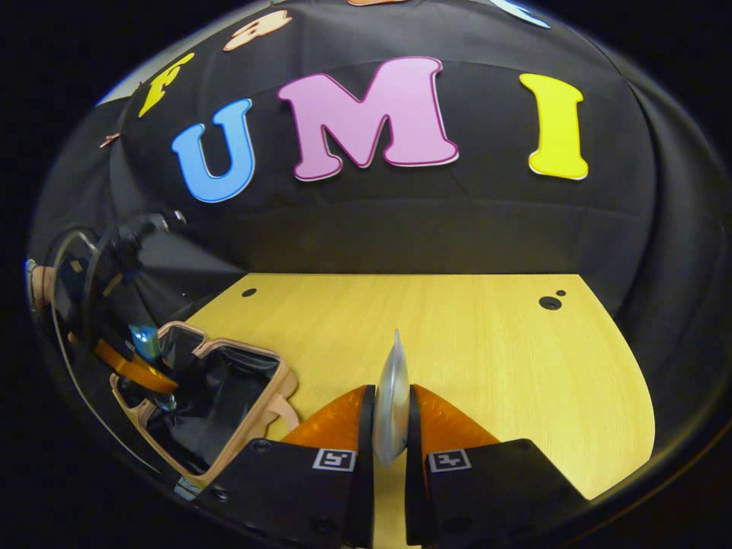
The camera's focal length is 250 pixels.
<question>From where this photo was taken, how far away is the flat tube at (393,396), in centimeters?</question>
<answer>approximately 10.8 cm</answer>
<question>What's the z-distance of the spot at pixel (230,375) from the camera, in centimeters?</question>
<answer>approximately 39.0 cm</answer>
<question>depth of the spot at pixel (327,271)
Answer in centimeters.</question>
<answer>approximately 73.2 cm</answer>
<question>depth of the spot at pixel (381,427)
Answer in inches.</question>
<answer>approximately 3.5 in</answer>
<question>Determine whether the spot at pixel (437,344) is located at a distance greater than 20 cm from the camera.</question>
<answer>yes</answer>
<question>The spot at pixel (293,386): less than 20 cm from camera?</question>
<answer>no</answer>
